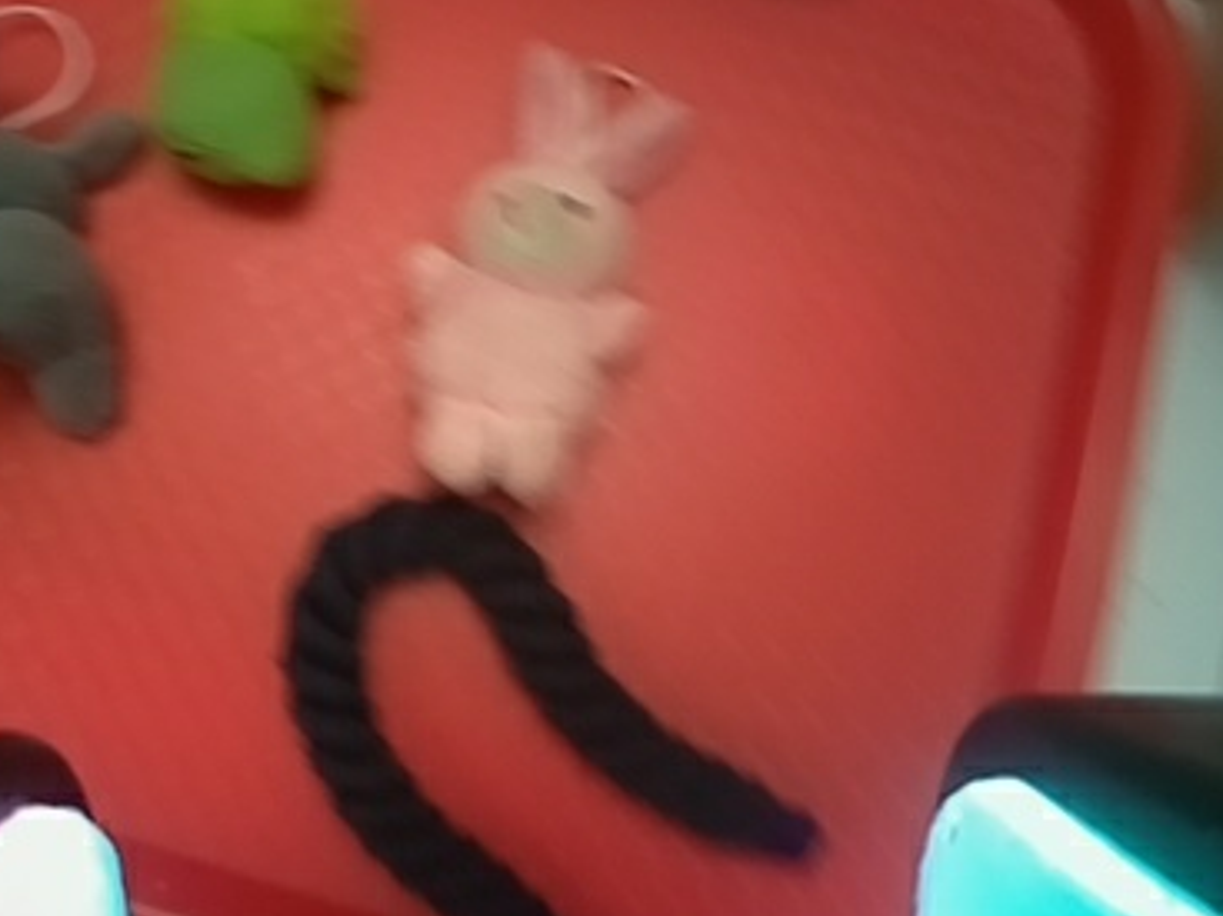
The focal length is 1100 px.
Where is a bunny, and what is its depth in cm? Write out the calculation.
Position in the image: (524, 318)
Edge pixels: (460, 236), (639, 339)
Apparent span = √((639 − 460)² + (339 − 236)²) = 207 px
Physical span ≈ 4.5 cm
Depth = focal length × physical span / apparent span = 1100 × 4.5 / 207 = 23.9 cm
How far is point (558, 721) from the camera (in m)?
0.241
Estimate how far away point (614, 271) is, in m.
0.240
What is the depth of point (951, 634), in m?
0.256
